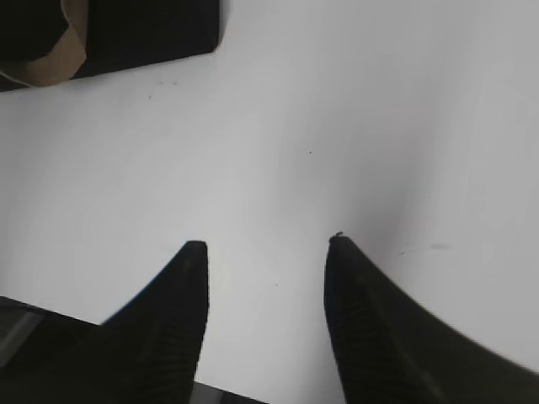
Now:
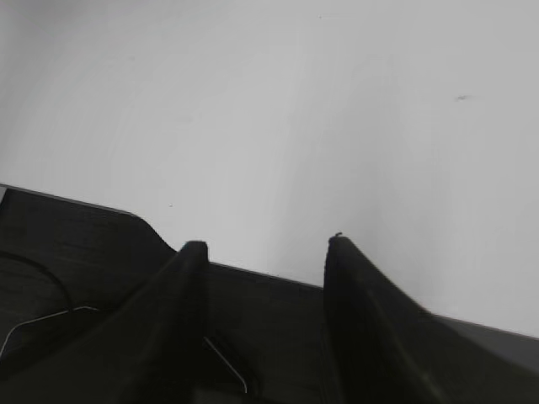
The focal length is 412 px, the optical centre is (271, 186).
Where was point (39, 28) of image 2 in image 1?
[19, 129]
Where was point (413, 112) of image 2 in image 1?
[381, 258]
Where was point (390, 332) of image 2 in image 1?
on the gripper
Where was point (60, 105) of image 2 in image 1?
[49, 220]
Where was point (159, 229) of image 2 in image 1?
hidden
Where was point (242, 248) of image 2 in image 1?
[214, 371]
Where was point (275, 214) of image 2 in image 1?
[244, 344]
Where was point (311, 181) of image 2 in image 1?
[278, 316]
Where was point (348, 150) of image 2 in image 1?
[315, 289]
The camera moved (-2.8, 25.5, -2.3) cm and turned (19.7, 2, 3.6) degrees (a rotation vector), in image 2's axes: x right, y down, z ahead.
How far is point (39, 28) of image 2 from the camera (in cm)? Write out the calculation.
In image 1: (19, 129)
Lens distortion: small
Corrected for the turn = (19, 129) rotated by (-19.7, -2, -3.6) degrees = (-5, 290)
Shift in y = 290 - 28 = 262 px
Pixels from centre = 290 - 186 = 104 px
Depth = (focal length * move down - pixels from centre * move ahead) / shift = (412 * 25.5 - 104 * (-2.3)) / 262 = (10506 - (-239.2)) / 262 = 10745.2 / 262 = 41.0 cm
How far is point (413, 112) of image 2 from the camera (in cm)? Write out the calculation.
In image 1: (381, 258)
Lens distortion: small
Corrected for the turn = (381, 258) rotated by (-19.7, -2, -3.6) degrees = (388, 410)
Shift in y = 410 - 112 = 298 px
Pixels from centre = 410 - 186 = 224 px
Depth = (focal length * move down - pixels from centre * move ahead) / shift = (412 * 25.5 - 224 * (-2.3)) / 298 = (10506 - (-515.2)) / 298 = 11021.2 / 298 = 37.0 cm
